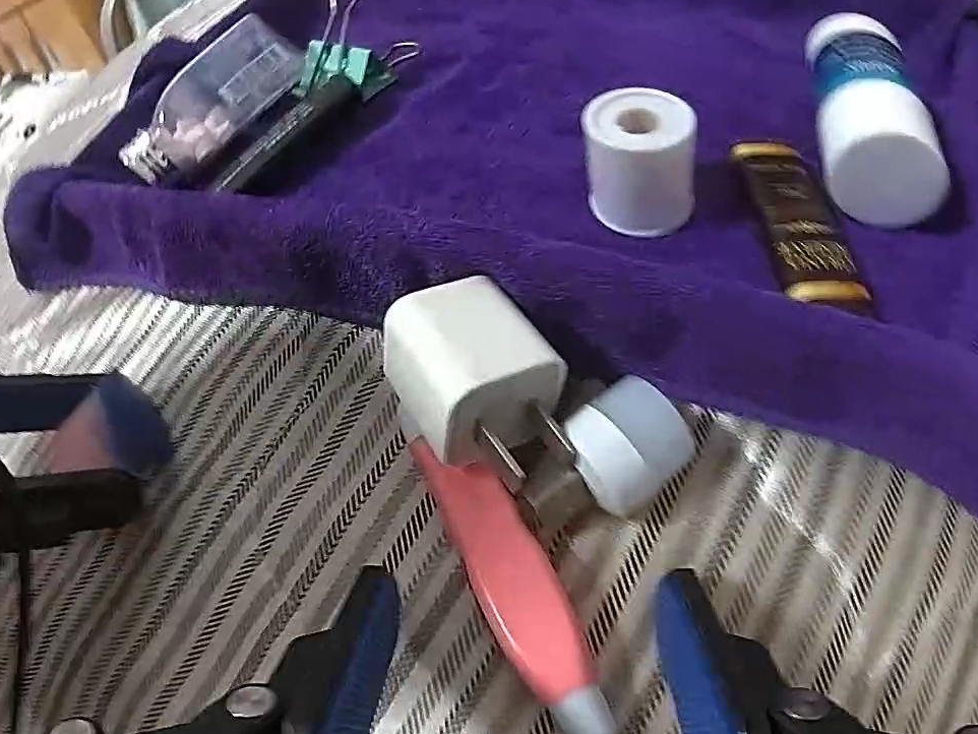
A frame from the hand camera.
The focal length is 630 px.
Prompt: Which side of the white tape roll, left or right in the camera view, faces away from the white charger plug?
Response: right

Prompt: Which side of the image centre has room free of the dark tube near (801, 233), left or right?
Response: left

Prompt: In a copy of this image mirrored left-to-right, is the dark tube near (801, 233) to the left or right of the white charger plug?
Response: left

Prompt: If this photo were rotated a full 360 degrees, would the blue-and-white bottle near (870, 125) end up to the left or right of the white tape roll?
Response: right

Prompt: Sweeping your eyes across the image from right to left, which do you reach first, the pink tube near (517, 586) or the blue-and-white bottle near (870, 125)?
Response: the blue-and-white bottle

